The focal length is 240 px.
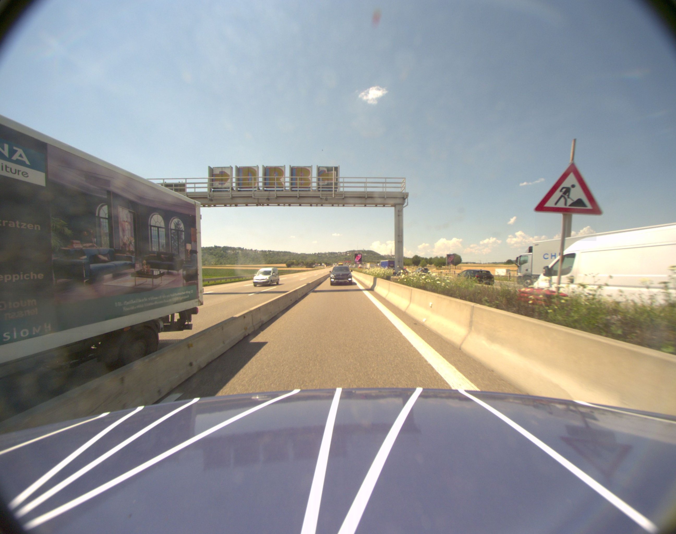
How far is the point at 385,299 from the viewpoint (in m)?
11.2

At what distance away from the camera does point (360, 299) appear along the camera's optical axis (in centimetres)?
1230

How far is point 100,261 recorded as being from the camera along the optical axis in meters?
3.02

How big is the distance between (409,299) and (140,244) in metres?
6.95

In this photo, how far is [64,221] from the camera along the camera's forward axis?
8.67 feet

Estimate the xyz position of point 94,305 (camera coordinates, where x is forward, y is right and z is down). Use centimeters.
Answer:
(293, -303, 45)

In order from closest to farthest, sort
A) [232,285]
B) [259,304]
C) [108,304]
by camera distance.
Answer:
[108,304] → [259,304] → [232,285]

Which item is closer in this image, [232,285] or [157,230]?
[157,230]

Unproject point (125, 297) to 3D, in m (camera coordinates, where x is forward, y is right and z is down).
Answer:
(3.35, -3.02, 0.39)

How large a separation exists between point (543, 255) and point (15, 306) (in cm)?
2298

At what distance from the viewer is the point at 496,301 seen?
5623 mm

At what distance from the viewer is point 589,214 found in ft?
15.1

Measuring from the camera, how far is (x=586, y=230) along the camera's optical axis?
15.1 ft

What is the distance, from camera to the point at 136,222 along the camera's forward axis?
3.57 m

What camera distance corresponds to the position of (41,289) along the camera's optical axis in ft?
7.93

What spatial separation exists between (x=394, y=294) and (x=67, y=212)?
917 centimetres

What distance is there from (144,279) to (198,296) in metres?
1.47

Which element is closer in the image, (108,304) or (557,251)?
(108,304)

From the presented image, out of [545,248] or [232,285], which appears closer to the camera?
[545,248]

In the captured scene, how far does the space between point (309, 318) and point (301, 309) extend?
190 centimetres

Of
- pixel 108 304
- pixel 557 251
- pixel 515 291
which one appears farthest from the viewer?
pixel 557 251

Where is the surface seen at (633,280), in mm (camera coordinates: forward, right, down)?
(5745, 7124, 267)

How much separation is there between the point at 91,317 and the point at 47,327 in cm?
42
